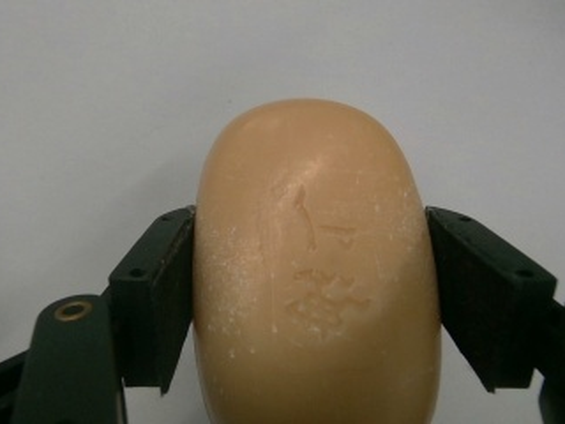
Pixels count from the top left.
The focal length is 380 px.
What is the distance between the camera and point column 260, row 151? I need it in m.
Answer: 0.090 m
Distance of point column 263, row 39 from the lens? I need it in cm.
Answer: 20.0 cm
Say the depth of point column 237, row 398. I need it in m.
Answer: 0.074 m
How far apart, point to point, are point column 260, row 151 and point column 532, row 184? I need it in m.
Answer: 0.140 m
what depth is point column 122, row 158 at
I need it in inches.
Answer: 6.6 in
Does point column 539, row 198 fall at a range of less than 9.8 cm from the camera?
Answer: no
